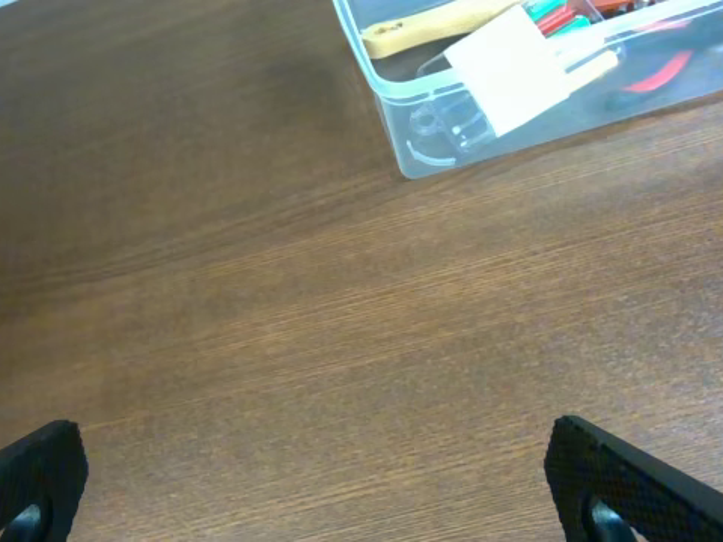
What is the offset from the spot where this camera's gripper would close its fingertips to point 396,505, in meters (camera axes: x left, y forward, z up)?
(-0.028, 0.167, -0.091)

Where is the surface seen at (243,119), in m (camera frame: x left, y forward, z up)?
(0.098, 0.396, 0.125)

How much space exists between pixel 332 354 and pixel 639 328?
0.173 m

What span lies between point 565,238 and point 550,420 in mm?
110

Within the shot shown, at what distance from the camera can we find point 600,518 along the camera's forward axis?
86 mm

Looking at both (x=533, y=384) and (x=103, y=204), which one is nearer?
(x=533, y=384)

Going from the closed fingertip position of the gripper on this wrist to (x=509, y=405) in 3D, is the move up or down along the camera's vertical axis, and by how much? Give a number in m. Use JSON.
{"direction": "down", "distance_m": 0.040}

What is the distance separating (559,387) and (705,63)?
210mm

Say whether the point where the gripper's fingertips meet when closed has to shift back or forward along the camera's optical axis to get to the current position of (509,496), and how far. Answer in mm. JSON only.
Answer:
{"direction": "forward", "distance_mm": 161}

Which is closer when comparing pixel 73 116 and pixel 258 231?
pixel 258 231

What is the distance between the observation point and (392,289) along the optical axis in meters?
0.313

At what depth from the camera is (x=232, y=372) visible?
307mm

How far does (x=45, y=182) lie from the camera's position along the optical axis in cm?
40.8

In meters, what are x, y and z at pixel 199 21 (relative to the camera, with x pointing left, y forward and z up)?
(0.157, 0.461, 0.242)

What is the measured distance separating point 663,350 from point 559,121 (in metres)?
0.151

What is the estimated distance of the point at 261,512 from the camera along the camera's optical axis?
0.887ft

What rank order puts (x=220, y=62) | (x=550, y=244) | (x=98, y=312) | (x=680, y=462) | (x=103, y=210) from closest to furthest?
(x=680, y=462) → (x=550, y=244) → (x=98, y=312) → (x=103, y=210) → (x=220, y=62)

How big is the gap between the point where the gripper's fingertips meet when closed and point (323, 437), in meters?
0.198

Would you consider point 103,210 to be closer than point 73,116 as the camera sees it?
Yes

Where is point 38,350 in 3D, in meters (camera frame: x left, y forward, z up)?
(0.237, 0.338, -0.058)

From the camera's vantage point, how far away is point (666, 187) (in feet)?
1.021

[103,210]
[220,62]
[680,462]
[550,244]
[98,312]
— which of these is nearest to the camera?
[680,462]

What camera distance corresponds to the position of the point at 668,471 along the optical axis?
0.074 meters

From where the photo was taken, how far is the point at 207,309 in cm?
32.9

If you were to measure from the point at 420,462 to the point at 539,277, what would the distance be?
0.422ft

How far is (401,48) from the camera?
1.225ft

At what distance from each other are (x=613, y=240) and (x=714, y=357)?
0.080 metres
